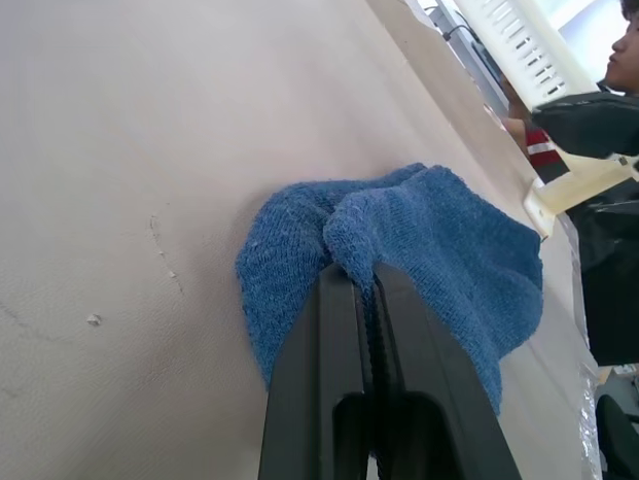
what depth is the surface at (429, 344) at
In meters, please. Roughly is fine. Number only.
0.07
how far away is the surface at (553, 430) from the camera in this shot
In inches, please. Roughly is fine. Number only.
8
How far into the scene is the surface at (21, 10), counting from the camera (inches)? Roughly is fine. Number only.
4
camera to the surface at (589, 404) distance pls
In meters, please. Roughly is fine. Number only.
0.25
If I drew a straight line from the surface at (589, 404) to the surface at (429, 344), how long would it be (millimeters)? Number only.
247
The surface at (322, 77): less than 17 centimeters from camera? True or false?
false
